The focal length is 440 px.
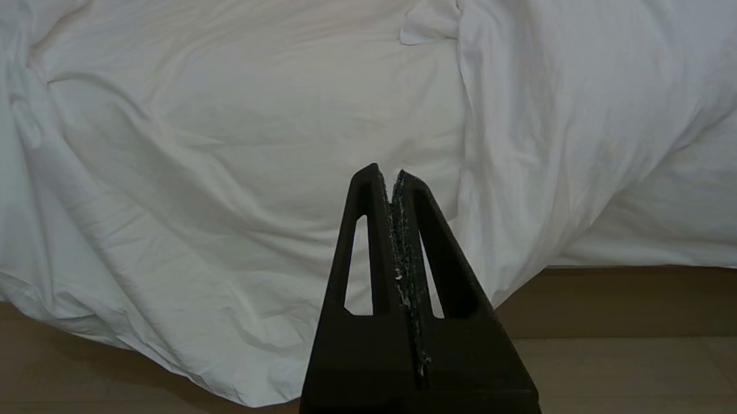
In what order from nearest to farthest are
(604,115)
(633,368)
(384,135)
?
1. (604,115)
2. (384,135)
3. (633,368)

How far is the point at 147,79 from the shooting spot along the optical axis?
0.544 m

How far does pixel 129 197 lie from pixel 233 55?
22.8 cm

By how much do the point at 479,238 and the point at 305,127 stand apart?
0.241 m

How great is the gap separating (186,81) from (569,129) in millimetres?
452

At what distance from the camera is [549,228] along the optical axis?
44.2 centimetres

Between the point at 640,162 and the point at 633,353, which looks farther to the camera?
the point at 633,353

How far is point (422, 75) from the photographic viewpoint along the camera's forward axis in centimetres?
54.0

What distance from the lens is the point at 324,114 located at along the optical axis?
1.731 ft

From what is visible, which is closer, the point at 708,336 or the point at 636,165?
the point at 636,165

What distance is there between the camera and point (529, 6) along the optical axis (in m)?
0.522

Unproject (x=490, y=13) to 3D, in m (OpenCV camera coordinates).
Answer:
(0.155, -0.247, 0.559)

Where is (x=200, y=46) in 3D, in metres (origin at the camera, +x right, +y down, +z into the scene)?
(-0.231, -0.220, 0.592)

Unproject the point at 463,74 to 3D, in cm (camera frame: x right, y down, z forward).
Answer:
(11.3, -16.0, 52.9)

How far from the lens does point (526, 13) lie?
52.3 cm

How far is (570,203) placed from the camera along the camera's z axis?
453mm

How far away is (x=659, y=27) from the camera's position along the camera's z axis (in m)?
0.486

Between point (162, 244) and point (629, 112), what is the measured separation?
566 millimetres

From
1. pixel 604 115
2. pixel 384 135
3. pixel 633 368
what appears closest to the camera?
pixel 604 115

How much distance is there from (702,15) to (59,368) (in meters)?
1.186

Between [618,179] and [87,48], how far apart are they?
2.253 feet

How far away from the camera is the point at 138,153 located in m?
0.532

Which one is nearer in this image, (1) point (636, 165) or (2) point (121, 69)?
(1) point (636, 165)
